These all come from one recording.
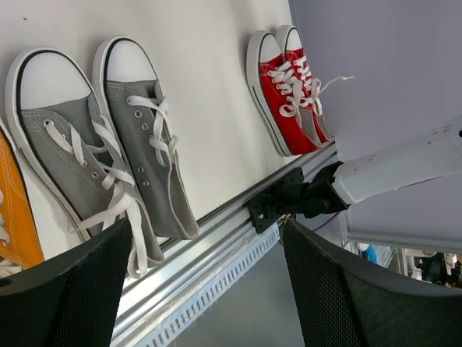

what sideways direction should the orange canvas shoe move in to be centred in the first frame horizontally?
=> Right
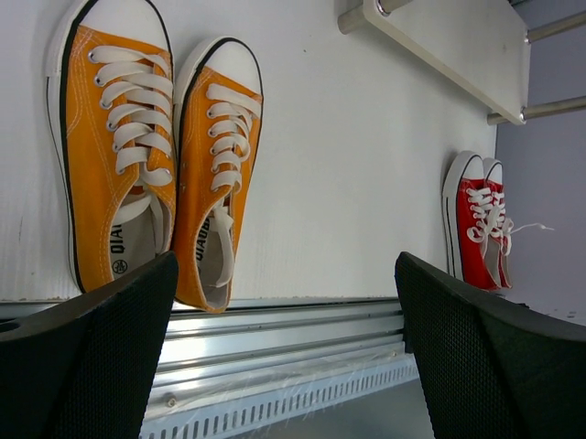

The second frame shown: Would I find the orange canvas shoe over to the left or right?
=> Left
